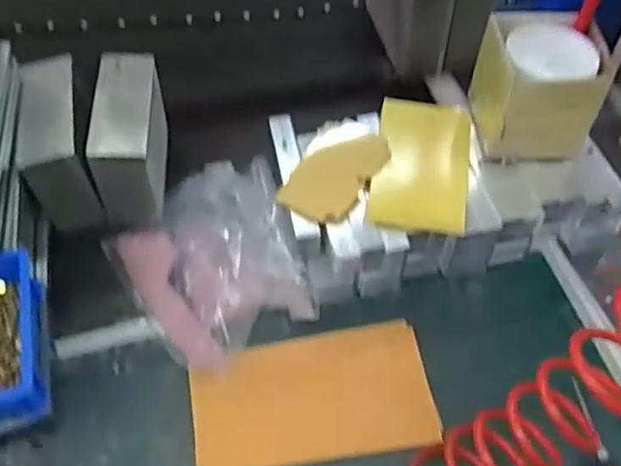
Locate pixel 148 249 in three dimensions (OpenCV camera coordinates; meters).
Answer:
(-0.176, 0.018, 0.683)

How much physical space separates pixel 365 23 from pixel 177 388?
2.109 ft

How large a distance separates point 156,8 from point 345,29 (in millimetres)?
304

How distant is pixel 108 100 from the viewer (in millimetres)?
680

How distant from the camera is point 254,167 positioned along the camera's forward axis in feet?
2.303

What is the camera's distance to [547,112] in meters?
0.609

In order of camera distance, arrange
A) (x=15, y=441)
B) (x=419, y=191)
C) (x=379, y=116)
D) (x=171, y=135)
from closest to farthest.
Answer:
(x=15, y=441)
(x=419, y=191)
(x=379, y=116)
(x=171, y=135)

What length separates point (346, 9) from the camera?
998 mm

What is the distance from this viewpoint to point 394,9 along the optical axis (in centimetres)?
85.4

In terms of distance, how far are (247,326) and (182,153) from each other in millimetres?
279

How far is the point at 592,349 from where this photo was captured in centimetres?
64.3

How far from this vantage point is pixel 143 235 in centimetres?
68.9

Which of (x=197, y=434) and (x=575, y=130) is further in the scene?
(x=575, y=130)

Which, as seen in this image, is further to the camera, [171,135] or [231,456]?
[171,135]

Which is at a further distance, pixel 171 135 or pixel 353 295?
pixel 171 135

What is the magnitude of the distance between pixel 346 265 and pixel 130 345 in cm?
23.3

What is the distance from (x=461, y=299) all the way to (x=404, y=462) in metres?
0.190

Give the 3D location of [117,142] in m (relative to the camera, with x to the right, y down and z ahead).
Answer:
(-0.199, -0.094, 0.644)

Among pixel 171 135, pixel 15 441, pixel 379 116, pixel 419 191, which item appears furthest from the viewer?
pixel 171 135

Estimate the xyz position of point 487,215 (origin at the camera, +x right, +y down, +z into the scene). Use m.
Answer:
(0.184, -0.019, 0.644)

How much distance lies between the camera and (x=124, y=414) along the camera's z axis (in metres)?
0.592

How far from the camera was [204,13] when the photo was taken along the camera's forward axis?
3.241ft

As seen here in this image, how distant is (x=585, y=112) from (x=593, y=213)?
0.118 m
